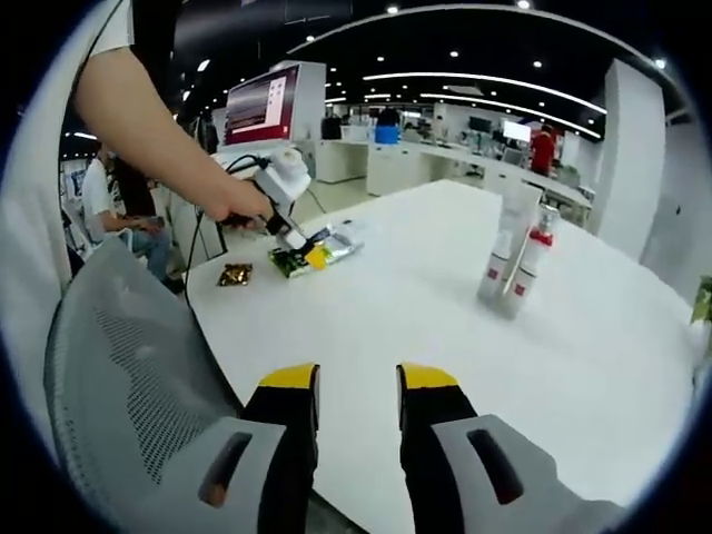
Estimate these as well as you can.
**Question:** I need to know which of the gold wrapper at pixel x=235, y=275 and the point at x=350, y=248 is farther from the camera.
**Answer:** The point at x=350, y=248.

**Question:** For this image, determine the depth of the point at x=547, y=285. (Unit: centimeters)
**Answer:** 35.8 centimeters.

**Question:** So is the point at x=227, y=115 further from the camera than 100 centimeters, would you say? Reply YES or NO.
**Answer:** NO.

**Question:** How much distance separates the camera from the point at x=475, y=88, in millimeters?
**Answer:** 3995 millimeters.

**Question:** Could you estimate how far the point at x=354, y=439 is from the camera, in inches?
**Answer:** 6.7 inches.

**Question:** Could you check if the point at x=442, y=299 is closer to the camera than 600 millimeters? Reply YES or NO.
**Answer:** YES.

